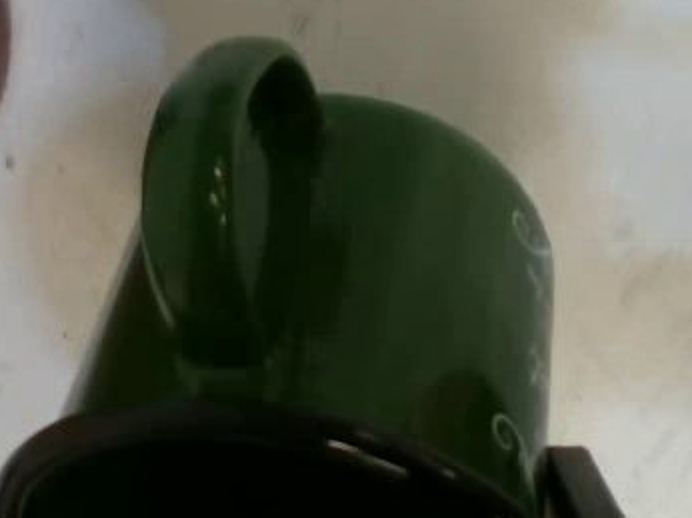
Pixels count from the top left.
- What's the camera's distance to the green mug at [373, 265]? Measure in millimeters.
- I'd say 161 mm.
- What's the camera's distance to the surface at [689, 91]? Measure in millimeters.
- I'd say 257 mm.
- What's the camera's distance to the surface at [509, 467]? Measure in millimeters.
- I'd say 151 mm.
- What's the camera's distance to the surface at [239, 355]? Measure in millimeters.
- I'd say 139 mm.
